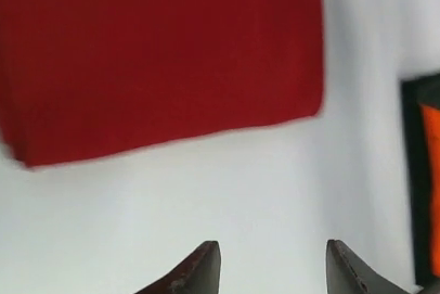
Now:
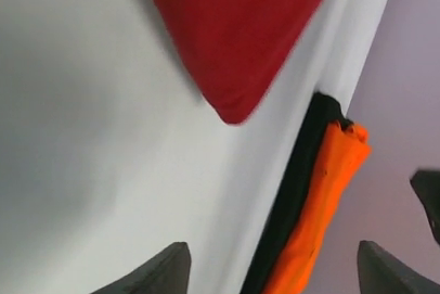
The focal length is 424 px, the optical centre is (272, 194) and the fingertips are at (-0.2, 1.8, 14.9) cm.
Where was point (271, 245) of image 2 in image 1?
[420, 205]
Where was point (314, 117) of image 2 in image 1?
[408, 102]
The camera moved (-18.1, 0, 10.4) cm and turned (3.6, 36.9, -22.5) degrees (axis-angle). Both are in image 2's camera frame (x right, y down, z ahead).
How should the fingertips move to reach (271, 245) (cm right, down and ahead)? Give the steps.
Match in image 1: (420, 205)
Lens distortion: small
With the camera's turn undone = (420, 205) rotated by (-3.6, -36.9, 22.5) degrees = (123, 233)
Parallax in x = 123 − 271 = -148 px
Pixels from centre = 123 − 272 = -149 px
Depth = (focal length × move right − pixels from centre × move ahead) / parallax = (424 × (-18.1) − (-149) × 10.4) / (-148) = (-7674.4 − (-1549.6)) / (-148) = -6124.8 / (-148) = 41.4 cm
Right of the camera = (x − centre x) × depth / focal length = (271 − 272) × 41.4 / 424 = -0.1 cm
Down from the camera = (y − centre y) × depth / focal length = (245 − 194) × 41.4 / 424 = 5.0 cm
From the fingertips = (right, down, depth) − fingertips = (-0.1, 5.0, 41.4) − (-0.2, 1.8, 14.9) = (0.1, 3.2, 26.5) cm
If I closed now, would that point be between the fingertips? no
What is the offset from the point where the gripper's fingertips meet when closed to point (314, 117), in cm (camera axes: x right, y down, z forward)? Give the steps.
Match in image 1: (408, 102)
Lens distortion: small
With the camera's turn undone = (408, 102) rotated by (-3.6, -36.9, 22.5) degrees = (152, 134)
Parallax in x = 152 − 314 = -162 px
Pixels from centre = 152 − 272 = -120 px
Depth = (focal length × move right − pixels from centre × move ahead) / parallax = (424 × (-18.1) − (-120) × 10.4) / (-162) = (-7674.4 − (-1248)) / (-162) = -6426.4 / (-162) = 39.7 cm
Right of the camera = (x − centre x) × depth / focal length = (314 − 272) × 39.7 / 424 = 3.9 cm
Down from the camera = (y − centre y) × depth / focal length = (117 − 194) × 39.7 / 424 = -7.2 cm
From the fingertips = (right, down, depth) − fingertips = (3.9, -7.2, 39.7) − (-0.2, 1.8, 14.9) = (4.1, -9.0, 24.8) cm
If I closed now, would that point be between the fingertips? no
